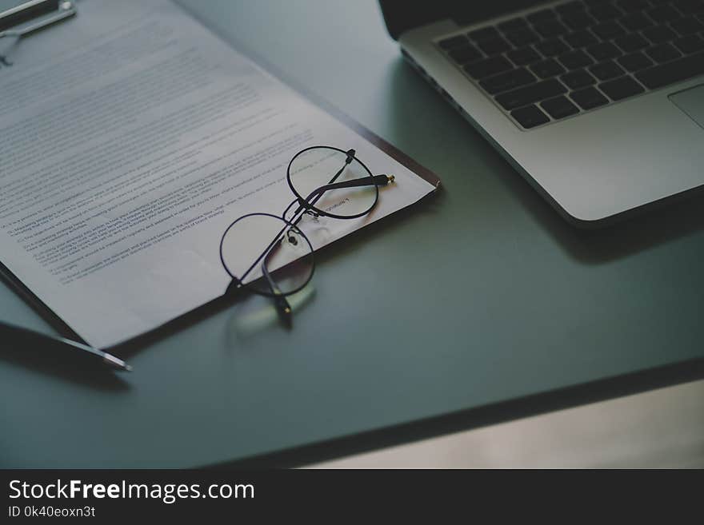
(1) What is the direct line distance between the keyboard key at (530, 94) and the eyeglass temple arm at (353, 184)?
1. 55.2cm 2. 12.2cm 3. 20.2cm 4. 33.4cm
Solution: 2
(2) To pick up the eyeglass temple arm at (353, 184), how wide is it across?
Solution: 0.5cm
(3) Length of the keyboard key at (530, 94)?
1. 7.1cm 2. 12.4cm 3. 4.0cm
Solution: 3
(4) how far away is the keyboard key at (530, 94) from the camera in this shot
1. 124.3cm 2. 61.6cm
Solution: 2
